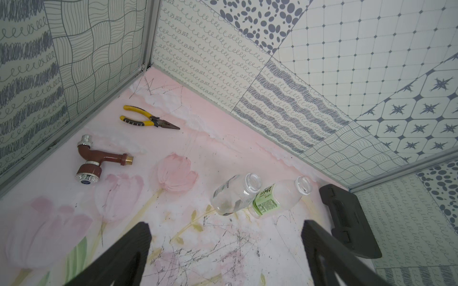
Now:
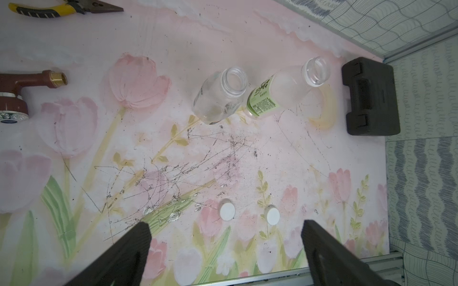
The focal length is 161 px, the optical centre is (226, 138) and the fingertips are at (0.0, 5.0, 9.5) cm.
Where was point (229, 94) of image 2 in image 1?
[250, 189]
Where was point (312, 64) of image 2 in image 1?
[300, 180]
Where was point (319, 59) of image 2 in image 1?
[304, 178]
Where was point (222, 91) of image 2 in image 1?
[245, 187]
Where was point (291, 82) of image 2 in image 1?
[286, 190]
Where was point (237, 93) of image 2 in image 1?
[256, 189]
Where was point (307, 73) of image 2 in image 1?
[298, 185]
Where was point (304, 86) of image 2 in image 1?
[296, 194]
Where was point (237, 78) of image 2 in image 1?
[255, 180]
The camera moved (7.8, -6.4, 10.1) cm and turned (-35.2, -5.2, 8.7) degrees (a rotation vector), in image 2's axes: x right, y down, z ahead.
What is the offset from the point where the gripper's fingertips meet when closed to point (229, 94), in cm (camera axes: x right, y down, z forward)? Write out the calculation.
Same point in image 1: (250, 189)
Lens distortion: small
Corrected for the turn = (250, 189) rotated by (35.2, 5.2, -8.7) degrees = (266, 82)
Disparity in x = 266 − 229 = 37 px
Pixels from centre = 266 − 226 = 40 px
Depth = (focal length × move right − pixels from centre × move ahead) / disparity = (161 × 7.8 − 40 × 10.1) / 37 = (1255.8 − 404) / 37 = 851.8 / 37 = 23.0 cm
Right of the camera ≈ 0.5 cm
Down from the camera ≈ -6.0 cm
Offset = (right, down, depth) − fingertips = (0.5, -6.0, 23.0) − (0.0, 5.0, 9.5) = (0.5, -11.0, 13.5) cm
Between the fingers? no
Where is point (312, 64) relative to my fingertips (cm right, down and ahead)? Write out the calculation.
Same point in image 1: (300, 180)
Lens distortion: small, but non-square pixels can throw off triangulation
Depth by eye ≈ 23.5 cm
Right of the camera ≈ 12.6 cm
Down from the camera ≈ -10.1 cm
Offset = (right, down, depth) − fingertips = (12.6, -10.1, 23.5) − (0.0, 5.0, 9.5) = (12.6, -15.1, 14.0) cm
Between the fingers? no
